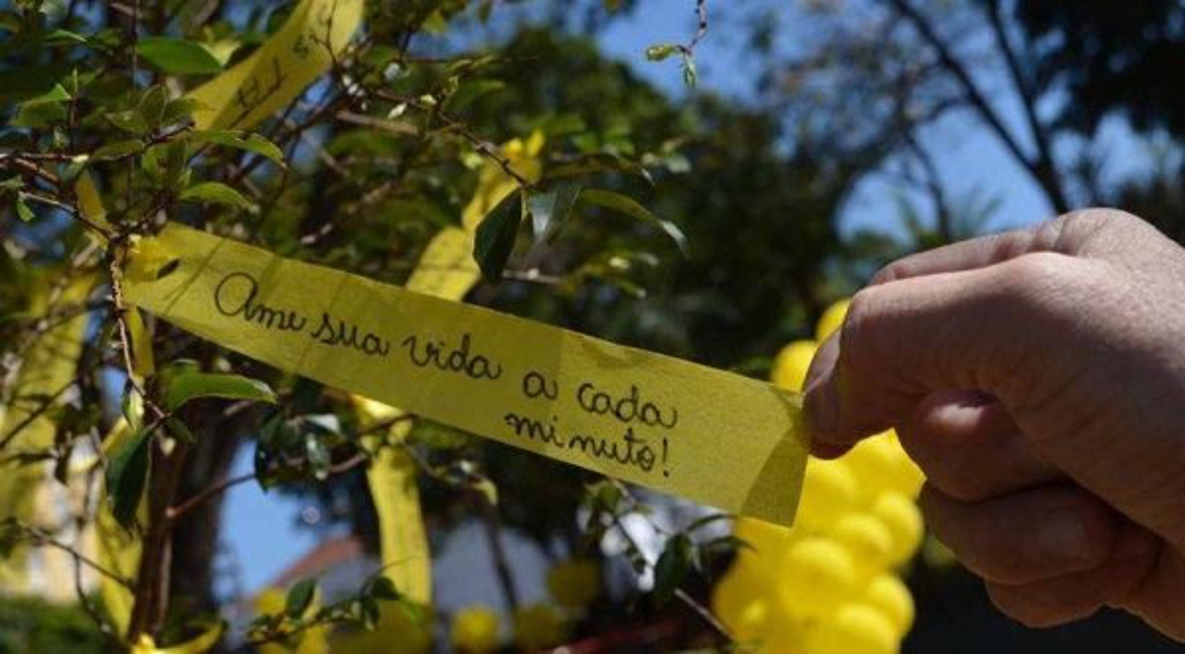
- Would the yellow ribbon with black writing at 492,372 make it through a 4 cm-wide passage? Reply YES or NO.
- YES.
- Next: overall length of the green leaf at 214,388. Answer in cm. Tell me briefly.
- Approximately 2.4 cm.
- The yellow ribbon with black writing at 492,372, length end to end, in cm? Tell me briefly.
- About 16.2 cm, I think.
